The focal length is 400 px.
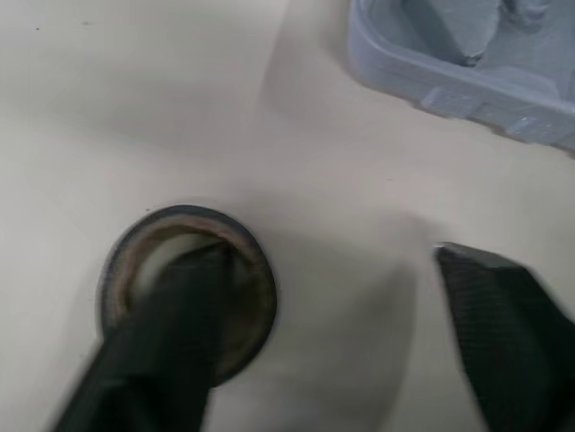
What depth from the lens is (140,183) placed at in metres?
0.100

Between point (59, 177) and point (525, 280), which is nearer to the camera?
point (525, 280)

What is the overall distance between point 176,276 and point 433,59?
0.079 metres

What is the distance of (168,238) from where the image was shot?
0.098m

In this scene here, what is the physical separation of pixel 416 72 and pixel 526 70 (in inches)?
1.56

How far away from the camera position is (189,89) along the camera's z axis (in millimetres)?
107

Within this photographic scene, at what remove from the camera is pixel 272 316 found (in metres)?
0.095

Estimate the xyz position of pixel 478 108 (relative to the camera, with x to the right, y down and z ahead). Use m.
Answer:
(0.050, -0.028, 0.101)

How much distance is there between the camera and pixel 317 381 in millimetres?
94

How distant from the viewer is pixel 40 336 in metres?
0.091

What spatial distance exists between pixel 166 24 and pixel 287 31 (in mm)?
34

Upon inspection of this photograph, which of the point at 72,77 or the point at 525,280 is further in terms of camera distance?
the point at 72,77

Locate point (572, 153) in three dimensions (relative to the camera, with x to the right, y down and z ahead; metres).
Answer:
(0.082, -0.018, 0.110)

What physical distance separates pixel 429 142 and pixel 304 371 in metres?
0.068

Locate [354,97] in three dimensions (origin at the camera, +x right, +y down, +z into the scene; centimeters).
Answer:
(1.8, -3.3, 10.8)

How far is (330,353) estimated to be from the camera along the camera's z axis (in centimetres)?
9.5

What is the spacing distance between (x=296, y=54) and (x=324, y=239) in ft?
0.170

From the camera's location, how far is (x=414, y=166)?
10.6cm

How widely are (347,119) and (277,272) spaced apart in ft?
0.149

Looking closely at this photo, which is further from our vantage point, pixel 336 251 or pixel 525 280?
pixel 336 251

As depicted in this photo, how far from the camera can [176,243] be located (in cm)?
9.8
